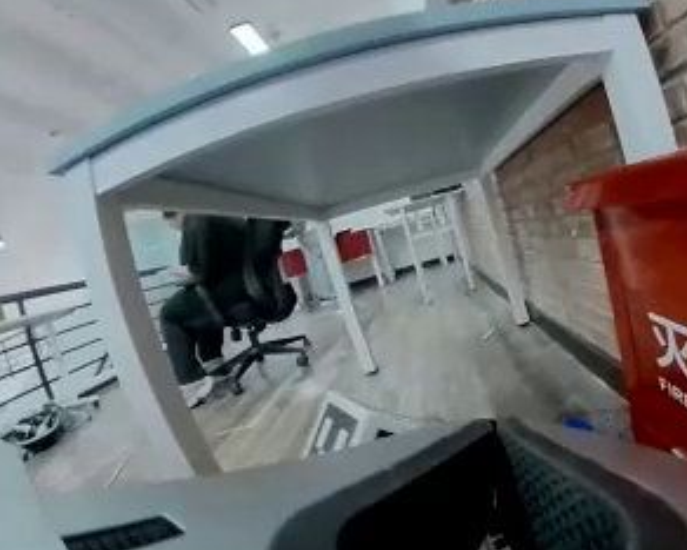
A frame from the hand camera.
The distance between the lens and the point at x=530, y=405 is 84.2 cm.
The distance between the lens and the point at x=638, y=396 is 21.9 cm.
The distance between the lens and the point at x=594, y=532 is 5.5 cm.
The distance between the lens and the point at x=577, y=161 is 61.1 cm.
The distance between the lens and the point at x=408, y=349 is 177.2 cm.
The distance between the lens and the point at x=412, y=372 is 144.9 cm.
